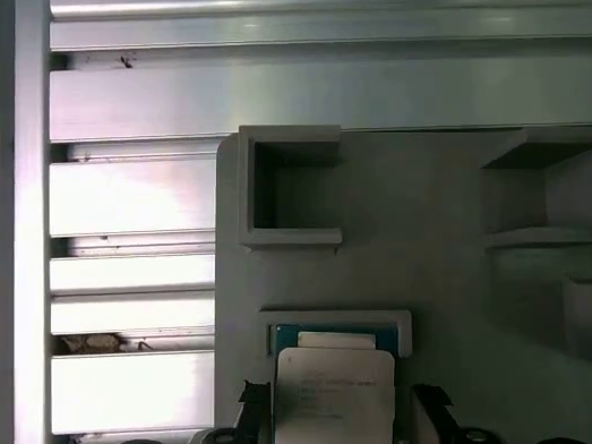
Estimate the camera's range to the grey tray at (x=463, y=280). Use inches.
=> Maybe 7.0 inches.
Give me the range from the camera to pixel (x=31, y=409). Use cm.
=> Estimated at 18.4 centimeters.
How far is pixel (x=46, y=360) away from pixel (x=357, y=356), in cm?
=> 12.7 centimeters or so.
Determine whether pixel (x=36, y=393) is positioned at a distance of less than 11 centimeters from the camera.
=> No.
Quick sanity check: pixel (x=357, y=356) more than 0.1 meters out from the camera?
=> Yes.
